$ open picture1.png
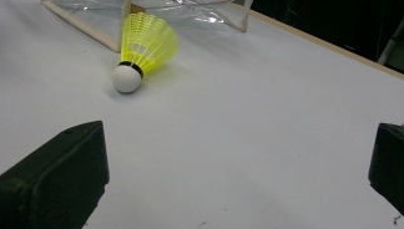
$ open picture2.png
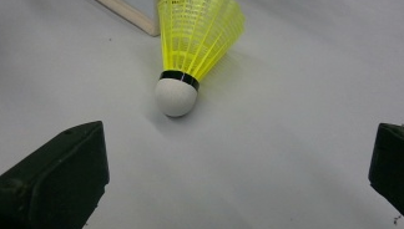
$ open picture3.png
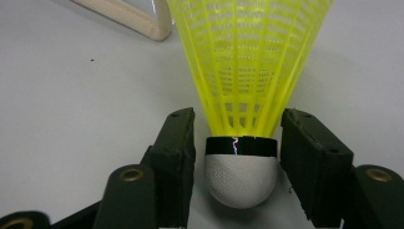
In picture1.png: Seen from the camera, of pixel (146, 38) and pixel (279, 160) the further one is pixel (146, 38).
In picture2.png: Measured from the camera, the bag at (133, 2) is 26 centimeters away.
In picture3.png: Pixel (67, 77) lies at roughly 14 centimeters from the camera.
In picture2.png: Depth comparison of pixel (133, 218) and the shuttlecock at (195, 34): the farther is the shuttlecock at (195, 34).
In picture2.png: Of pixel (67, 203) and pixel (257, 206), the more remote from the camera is pixel (257, 206).
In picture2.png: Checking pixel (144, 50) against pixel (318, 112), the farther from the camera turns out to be pixel (144, 50).
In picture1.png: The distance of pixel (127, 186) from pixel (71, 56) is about 20 centimeters.
